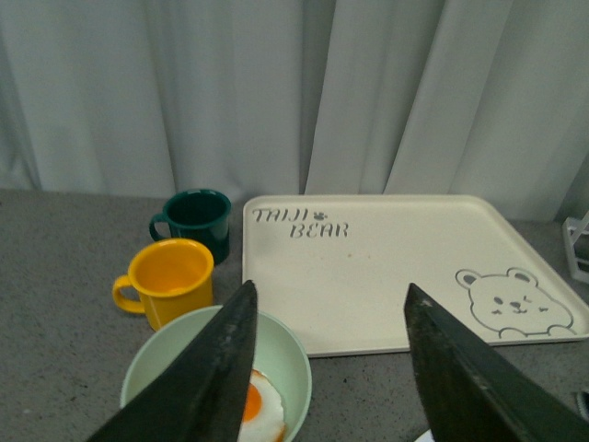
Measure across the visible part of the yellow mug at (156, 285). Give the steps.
Real size ≈ 10.2 cm
Edges: (116, 304), (213, 260)
Apparent size = √((213 − 116)² + (304 − 260)²) = 107 px
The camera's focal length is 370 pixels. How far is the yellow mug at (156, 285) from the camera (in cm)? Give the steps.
Distance = focal length × real size ÷ apparent size = 370 × 10.2 ÷ 107 = 35.3 cm
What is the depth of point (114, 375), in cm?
31.9
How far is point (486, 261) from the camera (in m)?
0.476
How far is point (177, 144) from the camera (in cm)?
51.6
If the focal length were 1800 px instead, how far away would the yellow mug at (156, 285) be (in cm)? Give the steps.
Distance = focal length × real size ÷ apparent size = 1800 × 10.2 ÷ 107 = 171.6 cm
